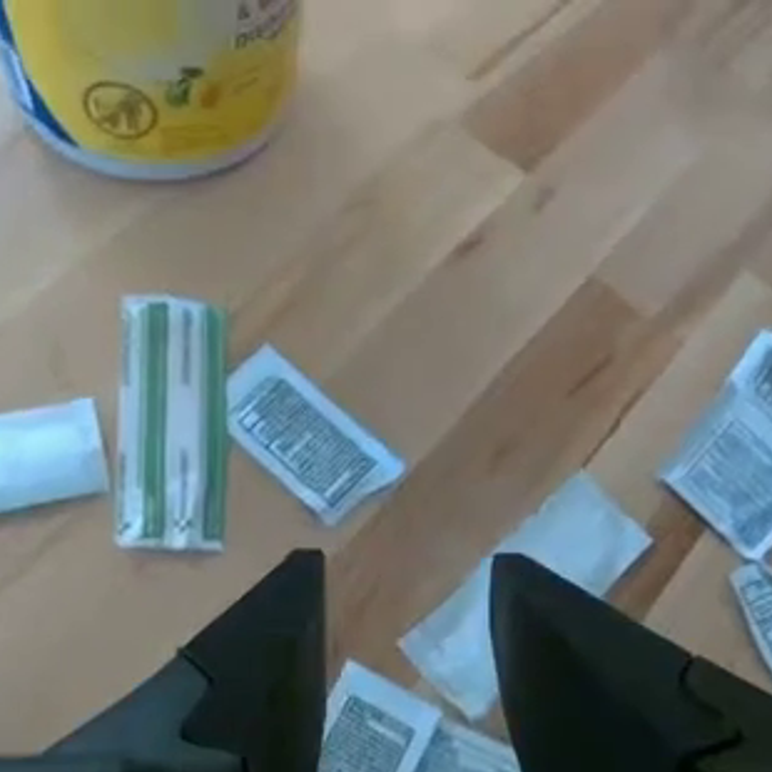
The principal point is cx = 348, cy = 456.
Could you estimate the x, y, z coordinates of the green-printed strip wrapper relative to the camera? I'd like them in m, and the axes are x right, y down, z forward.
(-0.060, -0.044, 0.277)

